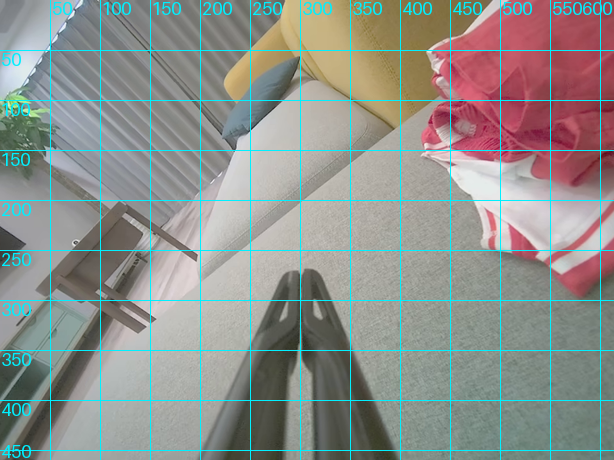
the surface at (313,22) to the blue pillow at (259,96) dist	97cm
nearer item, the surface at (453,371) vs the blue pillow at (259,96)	the surface at (453,371)
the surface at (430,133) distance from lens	31cm
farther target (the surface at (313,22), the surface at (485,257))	the surface at (313,22)
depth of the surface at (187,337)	39cm
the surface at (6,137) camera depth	272cm
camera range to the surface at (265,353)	7cm
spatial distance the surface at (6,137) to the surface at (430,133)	377cm
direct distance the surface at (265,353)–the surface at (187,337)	37cm
